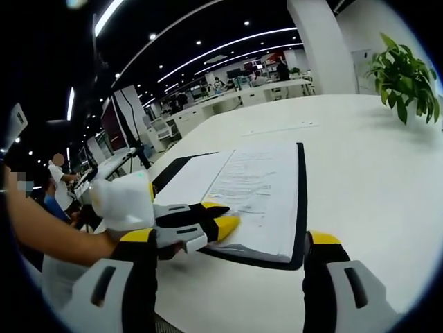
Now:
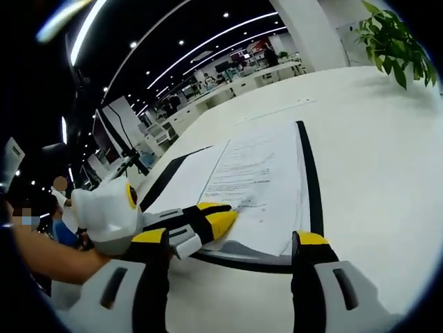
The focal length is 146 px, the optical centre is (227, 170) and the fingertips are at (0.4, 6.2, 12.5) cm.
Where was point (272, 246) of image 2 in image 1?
[270, 248]
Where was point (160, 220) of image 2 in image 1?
[169, 213]
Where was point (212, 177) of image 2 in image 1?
[215, 181]
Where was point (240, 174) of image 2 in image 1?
[242, 183]
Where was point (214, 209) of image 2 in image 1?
[219, 211]
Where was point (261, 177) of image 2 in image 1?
[263, 190]
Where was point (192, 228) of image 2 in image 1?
[202, 228]
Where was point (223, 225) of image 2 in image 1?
[228, 228]
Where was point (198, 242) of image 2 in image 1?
[205, 240]
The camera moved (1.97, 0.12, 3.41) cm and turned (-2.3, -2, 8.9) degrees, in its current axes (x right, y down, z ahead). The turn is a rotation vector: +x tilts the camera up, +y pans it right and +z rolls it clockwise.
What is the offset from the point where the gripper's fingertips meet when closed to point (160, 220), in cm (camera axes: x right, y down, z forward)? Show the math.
Match in image 1: (169, 213)
Lens distortion: too large to triangulate
Depth by eye ≈ 16.9 cm
Right of the camera ≈ -8.8 cm
Down from the camera ≈ 6.6 cm
Offset = (right, down, depth) − fingertips = (-8.8, 6.6, 16.9) − (0.4, 6.2, 12.5) = (-9.2, 0.4, 4.4) cm
If I closed now, would that point be between the fingertips? no
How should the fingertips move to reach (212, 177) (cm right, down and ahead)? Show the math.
Match in image 1: (215, 181)
Lens distortion: small
Corrected for the turn = (215, 181) rotated by (2.3, 2, -8.9) degrees = (222, 176)
Parallax in x = 222 − 212 = 10 px
Pixels from centre = 222 − 227 = -5 px
Depth = (focal length × move right − pixels from centre × move ahead) ÷ parallax = (146 × 1.97 − (-5) × 3.41) ÷ 10 = (287.62 − (-17.05)) ÷ 10 = 304.67 ÷ 10 = 30.5 cm
Right of the camera = (x − centre x) × depth ÷ focal length = (212 − 227) × 30.5 ÷ 146 = -3.1 cm
Down from the camera = (y − centre y) × depth ÷ focal length = (177 − 170) × 30.5 ÷ 146 = 1.5 cm
Offset = (right, down, depth) − fingertips = (-3.1, 1.5, 30.5) − (0.4, 6.2, 12.5) = (-3.5, -4.7, 18.0) cm
If I closed now, would that point be between the fingertips? no
